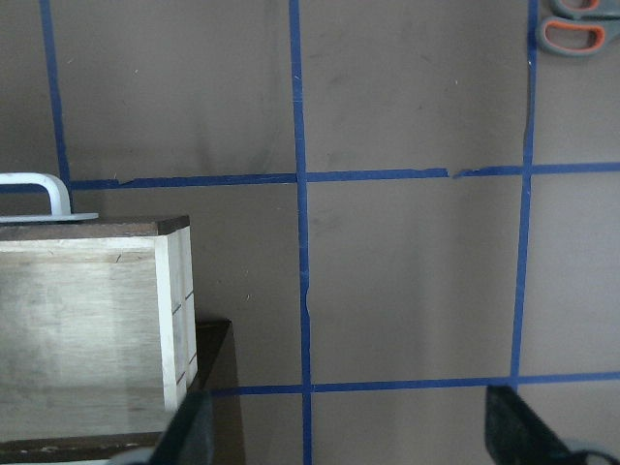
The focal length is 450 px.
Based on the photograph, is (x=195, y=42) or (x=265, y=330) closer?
(x=195, y=42)

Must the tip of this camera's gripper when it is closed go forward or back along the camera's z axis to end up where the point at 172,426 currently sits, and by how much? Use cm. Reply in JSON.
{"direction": "back", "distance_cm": 3.9}

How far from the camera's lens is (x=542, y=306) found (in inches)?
19.78

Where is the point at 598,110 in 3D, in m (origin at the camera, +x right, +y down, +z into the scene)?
(0.298, -0.128, 0.465)

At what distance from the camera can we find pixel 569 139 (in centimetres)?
47.0

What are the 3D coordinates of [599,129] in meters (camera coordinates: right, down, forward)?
(0.301, -0.110, 0.469)

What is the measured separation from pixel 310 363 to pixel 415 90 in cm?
31.5

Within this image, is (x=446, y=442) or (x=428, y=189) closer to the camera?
(x=428, y=189)

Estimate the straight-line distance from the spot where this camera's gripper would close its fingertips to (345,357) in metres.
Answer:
0.358

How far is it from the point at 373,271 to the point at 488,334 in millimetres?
152

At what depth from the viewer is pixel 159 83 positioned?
449 mm

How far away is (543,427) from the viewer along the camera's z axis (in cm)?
11.6

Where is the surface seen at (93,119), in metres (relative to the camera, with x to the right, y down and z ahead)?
(-0.220, -0.116, 0.454)

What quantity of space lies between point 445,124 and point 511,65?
8.7 cm

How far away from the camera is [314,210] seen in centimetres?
47.7

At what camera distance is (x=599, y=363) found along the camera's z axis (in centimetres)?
51.7

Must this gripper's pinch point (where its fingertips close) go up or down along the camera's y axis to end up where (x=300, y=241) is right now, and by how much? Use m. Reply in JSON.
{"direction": "up", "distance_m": 0.050}

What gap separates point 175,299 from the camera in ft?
1.058

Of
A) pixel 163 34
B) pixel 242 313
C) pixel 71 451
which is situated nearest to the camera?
pixel 71 451

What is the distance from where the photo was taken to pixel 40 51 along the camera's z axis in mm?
441

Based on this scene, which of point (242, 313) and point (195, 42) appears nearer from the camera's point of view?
point (195, 42)

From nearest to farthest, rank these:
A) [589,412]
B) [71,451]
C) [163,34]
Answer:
[71,451] → [163,34] → [589,412]

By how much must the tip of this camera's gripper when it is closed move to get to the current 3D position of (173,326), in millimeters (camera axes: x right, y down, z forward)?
(-109, 7, 155)

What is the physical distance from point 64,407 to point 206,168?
25.1 cm

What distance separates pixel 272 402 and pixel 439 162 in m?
0.325

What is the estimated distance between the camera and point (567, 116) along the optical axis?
46.5cm

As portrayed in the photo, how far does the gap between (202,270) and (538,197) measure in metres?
0.368
